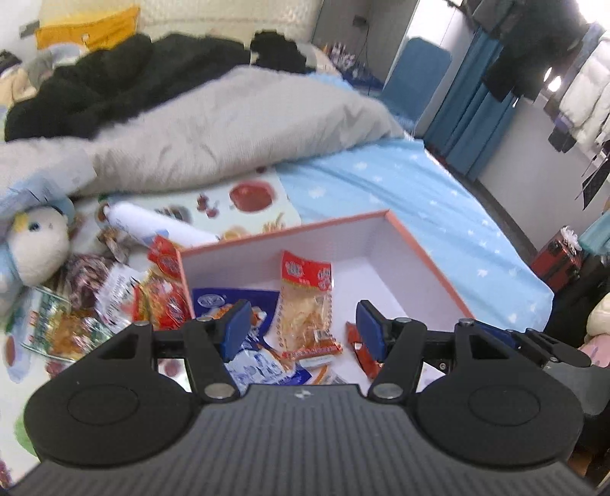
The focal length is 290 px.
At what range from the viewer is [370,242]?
49.5cm

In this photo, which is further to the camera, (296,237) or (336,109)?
(336,109)

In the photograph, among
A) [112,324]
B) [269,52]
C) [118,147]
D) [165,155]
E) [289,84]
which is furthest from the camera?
[269,52]

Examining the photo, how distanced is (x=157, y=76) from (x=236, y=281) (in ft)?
1.85

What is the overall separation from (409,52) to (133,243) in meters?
1.80

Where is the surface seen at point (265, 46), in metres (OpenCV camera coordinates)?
(-0.188, -0.931, 1.142)

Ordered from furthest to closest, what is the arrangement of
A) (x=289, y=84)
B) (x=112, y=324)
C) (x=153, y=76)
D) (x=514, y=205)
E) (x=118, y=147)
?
(x=514, y=205) > (x=289, y=84) > (x=153, y=76) > (x=118, y=147) > (x=112, y=324)

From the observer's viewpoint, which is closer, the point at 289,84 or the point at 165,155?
the point at 165,155

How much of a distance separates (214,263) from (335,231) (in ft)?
0.60

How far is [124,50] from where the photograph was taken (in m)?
0.52

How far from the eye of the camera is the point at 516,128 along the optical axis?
5.352 feet

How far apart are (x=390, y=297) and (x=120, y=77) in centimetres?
79.8

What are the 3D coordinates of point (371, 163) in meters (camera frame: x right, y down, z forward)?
(0.181, -0.208, 0.751)

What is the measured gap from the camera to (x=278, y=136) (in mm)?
571

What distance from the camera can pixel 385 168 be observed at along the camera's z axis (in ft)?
2.48

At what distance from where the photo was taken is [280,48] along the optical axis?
112.1 cm

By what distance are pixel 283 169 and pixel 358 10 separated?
1766 mm

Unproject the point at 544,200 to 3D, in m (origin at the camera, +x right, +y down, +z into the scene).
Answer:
(1.804, -0.297, 1.572)

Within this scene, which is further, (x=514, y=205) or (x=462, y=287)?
(x=514, y=205)

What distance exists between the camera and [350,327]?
0.41 metres

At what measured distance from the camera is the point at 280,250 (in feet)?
1.30

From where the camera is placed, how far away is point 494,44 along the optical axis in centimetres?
139.3

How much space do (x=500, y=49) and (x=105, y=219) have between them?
2449 millimetres
